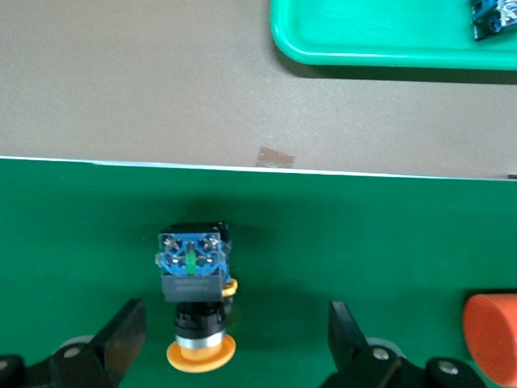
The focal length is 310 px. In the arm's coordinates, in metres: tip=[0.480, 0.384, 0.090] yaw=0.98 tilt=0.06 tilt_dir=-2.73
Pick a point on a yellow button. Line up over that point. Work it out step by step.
Yellow button: at (193, 295)
Spot straight below the gripper: (245, 288)
Error right in the image ≈ -0.024 m
Error up in the image ≈ 0.008 m (measured parallel to the ground, though from here the point appears below the landing spot)
Image right, in the arm's axes = (cos(yaw), sin(yaw)) = (cos(0.98), sin(0.98)) = (0.557, 0.830)
Image up, in the arm's axes = (-sin(yaw), cos(yaw)) = (-0.830, 0.557)
Move = error right × image right + error up × image up = -0.024 × (0.557, 0.830) + 0.008 × (-0.830, 0.557) = (-0.020, -0.015) m
Goal = tip + move = (0.480, 0.384) + (-0.020, -0.015) = (0.460, 0.369) m
Distance to move = √((-0.020)² + (-0.015)²) = 0.025 m
Lined up before the move (within 0.02 m)? 0.025 ≥ 0.02, so no
